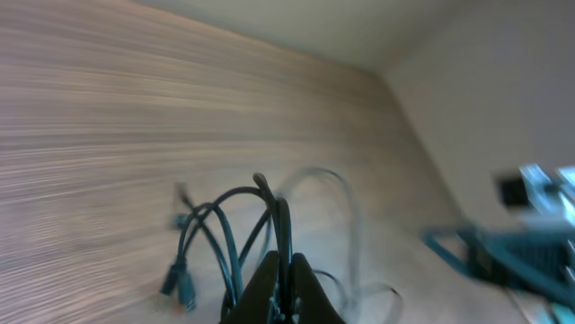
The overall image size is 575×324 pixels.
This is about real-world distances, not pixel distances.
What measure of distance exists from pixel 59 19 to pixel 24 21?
0.107 feet

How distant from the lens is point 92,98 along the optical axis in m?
0.30

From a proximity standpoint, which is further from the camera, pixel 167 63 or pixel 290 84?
pixel 290 84

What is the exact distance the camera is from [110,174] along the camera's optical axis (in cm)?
27.8

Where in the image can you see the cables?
(280, 225)

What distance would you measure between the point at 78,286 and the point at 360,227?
15.41 inches

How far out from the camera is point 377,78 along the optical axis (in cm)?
90.6

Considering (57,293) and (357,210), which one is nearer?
(57,293)

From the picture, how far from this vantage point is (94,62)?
322mm

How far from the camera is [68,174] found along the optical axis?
0.26m

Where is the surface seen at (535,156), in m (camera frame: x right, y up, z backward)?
(0.631, 0.017, -0.736)

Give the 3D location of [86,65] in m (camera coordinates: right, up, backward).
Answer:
(-0.220, 0.106, -0.314)

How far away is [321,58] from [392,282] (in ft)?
1.68

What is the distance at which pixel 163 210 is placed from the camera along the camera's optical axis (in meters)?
0.29

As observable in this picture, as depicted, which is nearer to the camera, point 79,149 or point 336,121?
point 79,149

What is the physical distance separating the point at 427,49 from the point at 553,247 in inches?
31.35

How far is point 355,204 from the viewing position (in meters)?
0.51

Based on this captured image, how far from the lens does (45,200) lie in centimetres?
23.6
